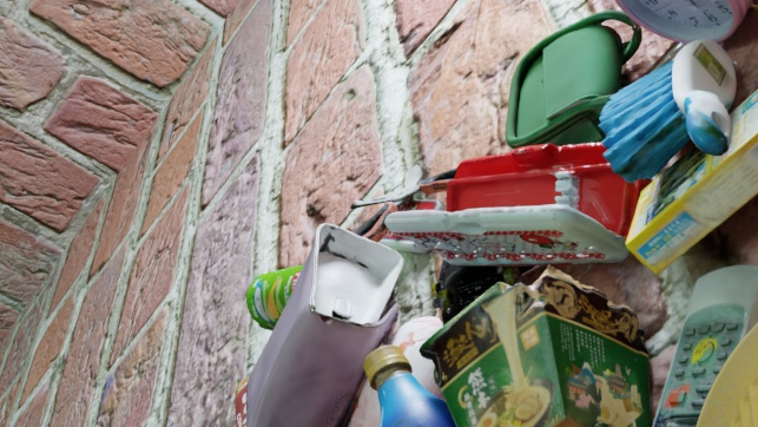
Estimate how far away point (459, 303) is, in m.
0.816
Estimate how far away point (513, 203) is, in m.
0.760
